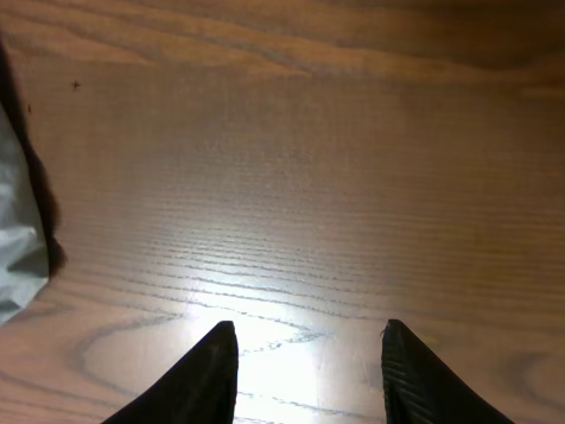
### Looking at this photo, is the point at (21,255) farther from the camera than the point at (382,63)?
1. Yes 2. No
1

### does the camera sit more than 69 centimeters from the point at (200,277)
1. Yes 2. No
2

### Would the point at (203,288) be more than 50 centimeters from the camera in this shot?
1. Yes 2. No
2

